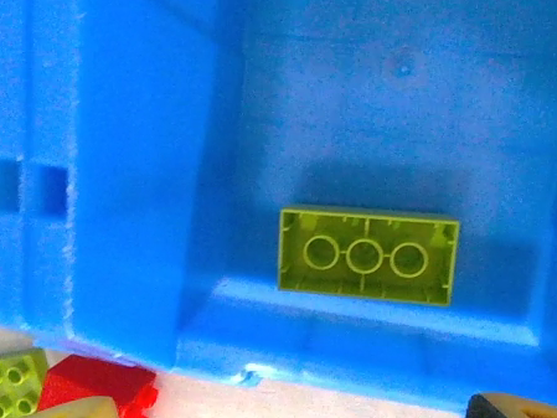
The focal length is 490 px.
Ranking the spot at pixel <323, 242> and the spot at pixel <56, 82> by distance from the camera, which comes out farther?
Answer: The spot at pixel <323, 242>
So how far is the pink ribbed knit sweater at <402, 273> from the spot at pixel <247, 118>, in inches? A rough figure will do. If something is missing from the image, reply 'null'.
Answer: null
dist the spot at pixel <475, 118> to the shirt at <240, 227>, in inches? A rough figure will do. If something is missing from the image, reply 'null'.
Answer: null
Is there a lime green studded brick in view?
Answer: Yes
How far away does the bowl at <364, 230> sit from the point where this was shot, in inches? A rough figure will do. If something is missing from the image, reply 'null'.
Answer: null
